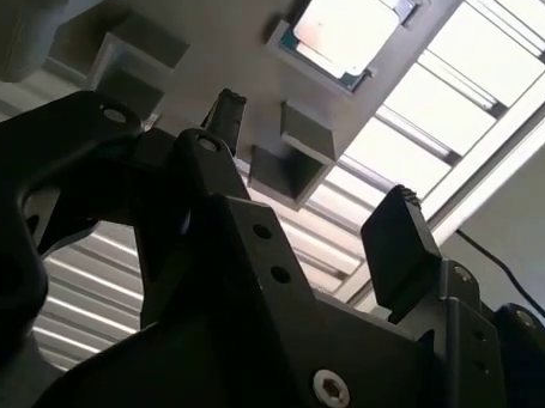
nearer to lens (point <1, 8> / point <255, 242>) ... Point <255, 242>
far object point <392, 320> vs point <115, 152> ... Point <392, 320>
point <392, 320>–point <255, 242> distance ... 6 cm
closer one (point <533, 393>, point <146, 378>) ... Point <146, 378>
lens-to-point <62, 136> distance ... 9 cm
point-to-point distance point <1, 8>–point <115, 152> ... 5 cm
